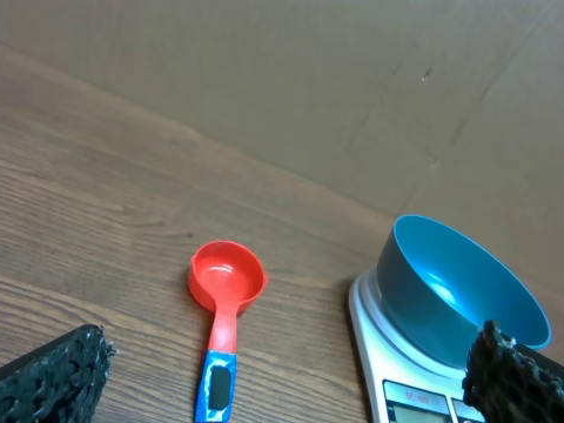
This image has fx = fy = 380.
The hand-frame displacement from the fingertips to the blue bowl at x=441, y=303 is 0.11 m right, 0.12 m down and 0.17 m forward.
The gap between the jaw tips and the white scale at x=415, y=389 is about 0.27 m.
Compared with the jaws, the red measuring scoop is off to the left.
